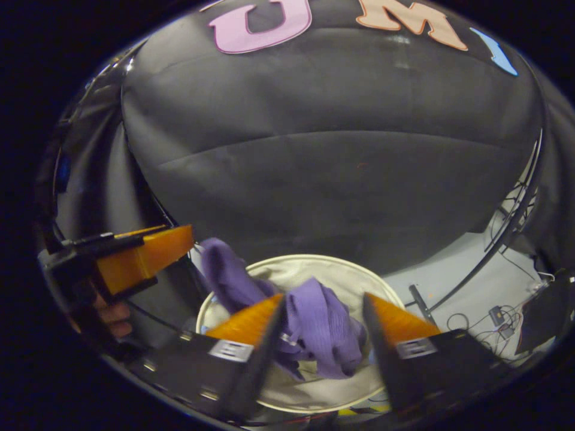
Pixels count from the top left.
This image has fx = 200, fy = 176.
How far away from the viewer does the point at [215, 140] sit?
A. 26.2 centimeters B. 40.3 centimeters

B

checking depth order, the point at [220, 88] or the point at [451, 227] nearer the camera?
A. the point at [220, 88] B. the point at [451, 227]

A

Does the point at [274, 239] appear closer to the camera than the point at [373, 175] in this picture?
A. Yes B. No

B

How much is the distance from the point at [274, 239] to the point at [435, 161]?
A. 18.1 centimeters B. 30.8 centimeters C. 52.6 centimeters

C

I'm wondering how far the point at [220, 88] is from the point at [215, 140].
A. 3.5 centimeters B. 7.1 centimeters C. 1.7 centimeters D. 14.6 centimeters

D

